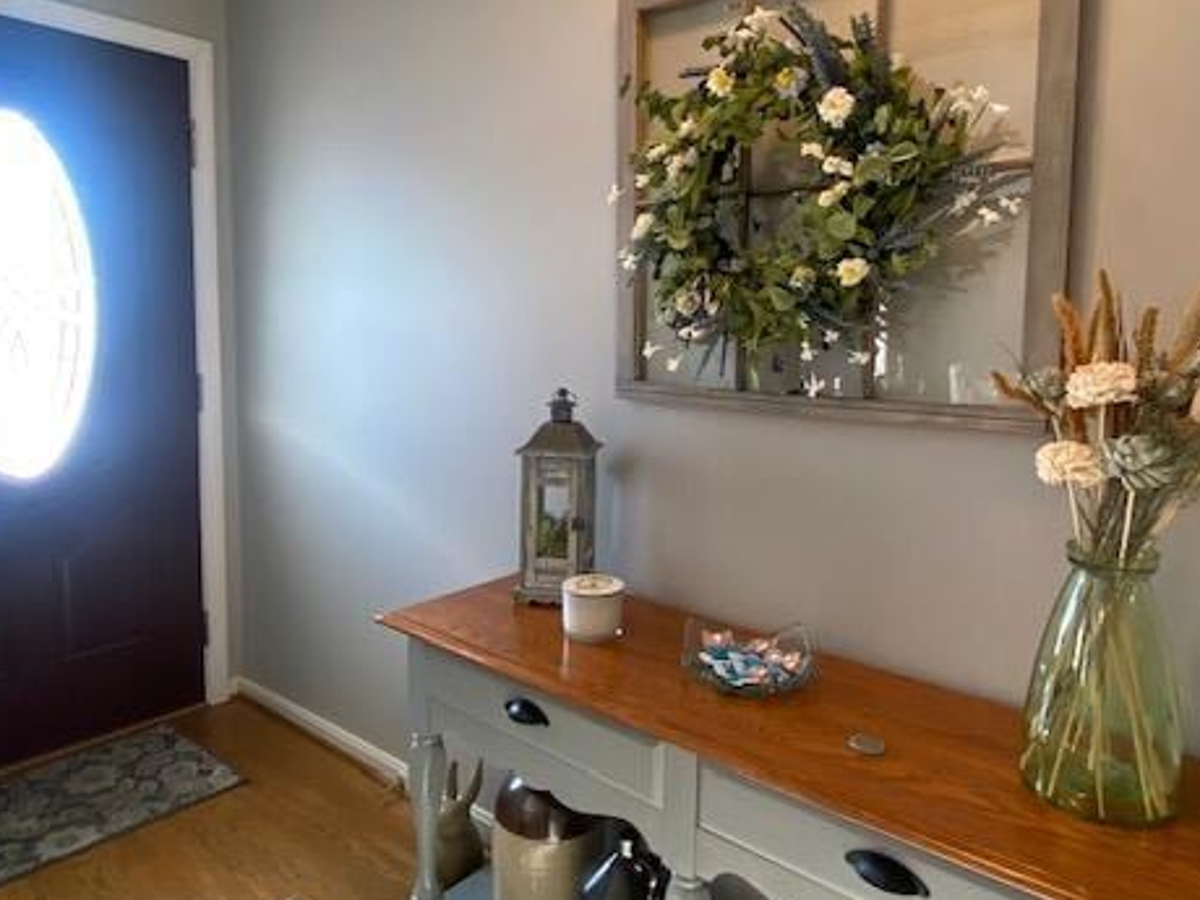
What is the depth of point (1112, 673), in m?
1.135
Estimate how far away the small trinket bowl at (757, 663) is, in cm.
154.1
